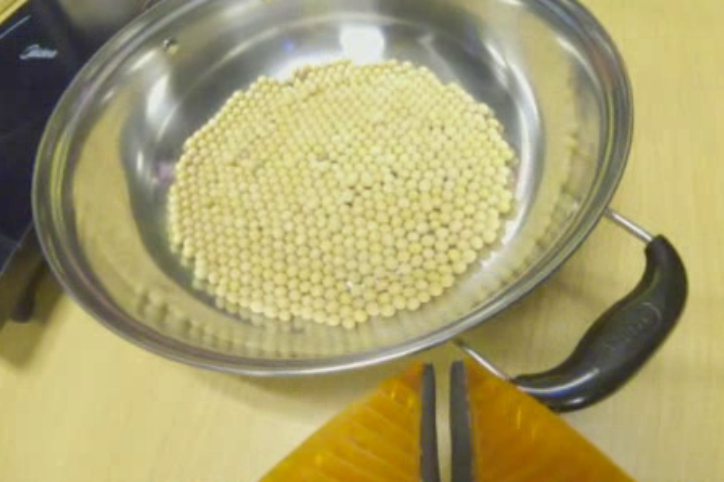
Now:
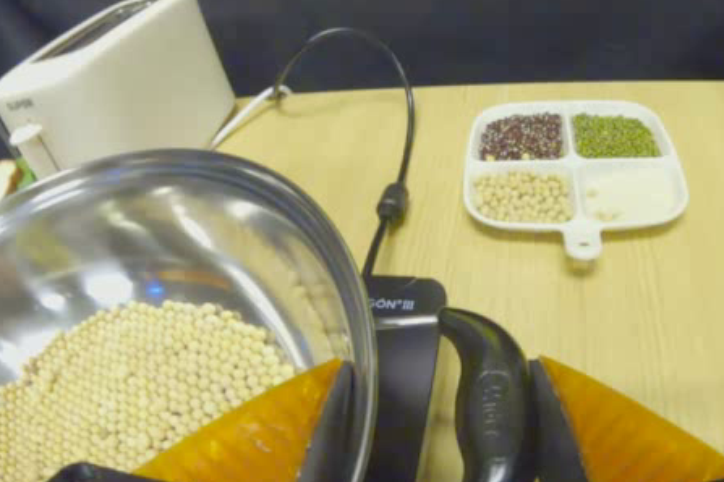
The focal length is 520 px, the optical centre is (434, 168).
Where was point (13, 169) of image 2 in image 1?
out of view
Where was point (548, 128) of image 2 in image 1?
out of view
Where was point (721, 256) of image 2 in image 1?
out of view
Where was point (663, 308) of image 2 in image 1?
hidden
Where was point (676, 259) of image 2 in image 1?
out of view
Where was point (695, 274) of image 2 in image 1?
out of view
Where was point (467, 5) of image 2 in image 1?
out of view
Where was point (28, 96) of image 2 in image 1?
out of view
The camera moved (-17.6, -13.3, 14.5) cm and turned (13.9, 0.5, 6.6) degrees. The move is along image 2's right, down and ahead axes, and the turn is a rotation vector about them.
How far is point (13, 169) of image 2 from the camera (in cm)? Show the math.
Match in image 1: out of view, so can't triangulate
Estimated depth ≈ 40.1 cm
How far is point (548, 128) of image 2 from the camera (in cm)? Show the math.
Match in image 1: out of view, so can't triangulate
Estimated depth ≈ 42.8 cm
